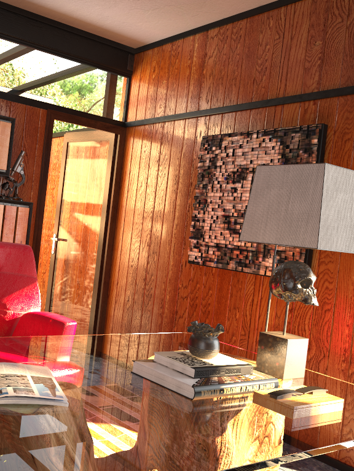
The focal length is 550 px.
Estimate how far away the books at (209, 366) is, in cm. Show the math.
Edges: (154, 359), (252, 367)
Real size ≈ 31.5 cm
Apparent size = √((252 − 154)² + (367 − 359)²) = 98 px
Distance from the camera = focal length × real size ÷ apparent size = 550 × 31.5 ÷ 98 = 176.8 cm
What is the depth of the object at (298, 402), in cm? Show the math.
Edges: (259, 405), (343, 399)
Real size ≈ 24.2 cm
Apparent size = √((343 − 259)² + (405 − 399)²) = 84 px
Distance from the camera = focal length × real size ÷ apparent size = 550 × 24.2 ÷ 84 = 158.5 cm
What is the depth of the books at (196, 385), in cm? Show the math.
Edges: (132, 371), (278, 386)
Real size ≈ 46.5 cm
Apparent size = √((278 − 132)² + (386 − 371)²) = 147 px
Distance from the camera = focal length × real size ÷ apparent size = 550 × 46.5 ÷ 147 = 174.0 cm
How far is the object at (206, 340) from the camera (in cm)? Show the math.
Edges: (205, 323), (205, 359)
Real size ≈ 11.6 cm
Apparent size = 359 − 323 = 36 px
Distance from the camera = focal length × real size ÷ apparent size = 550 × 11.6 ÷ 36 = 177.2 cm
